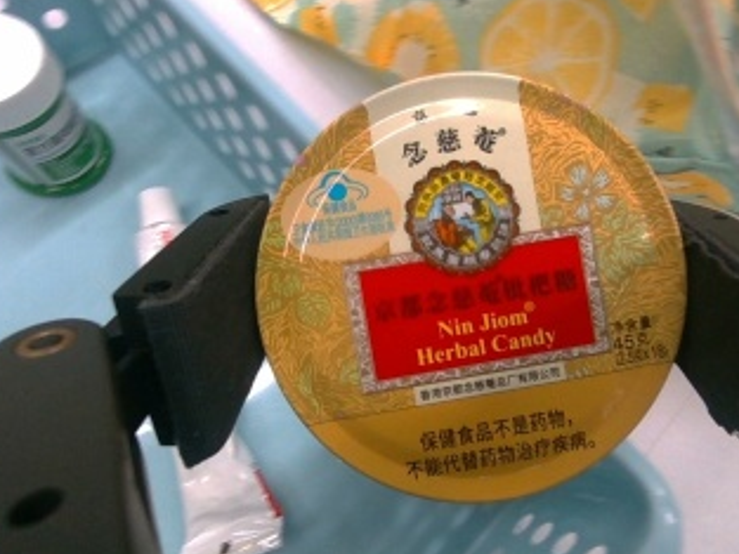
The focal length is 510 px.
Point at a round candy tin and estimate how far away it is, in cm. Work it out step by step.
Position in the image: (471, 265)
Edge pixels: (471, 74), (471, 500)
Size in the image = 500 - 74 = 426 px
Physical size: about 6.5 cm
Distance from the camera = focal length * physical size / size in the image = 510 * 6.5 / 426 = 7.8 cm
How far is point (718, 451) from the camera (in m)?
0.215
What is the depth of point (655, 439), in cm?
21.3
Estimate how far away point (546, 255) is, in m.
0.077
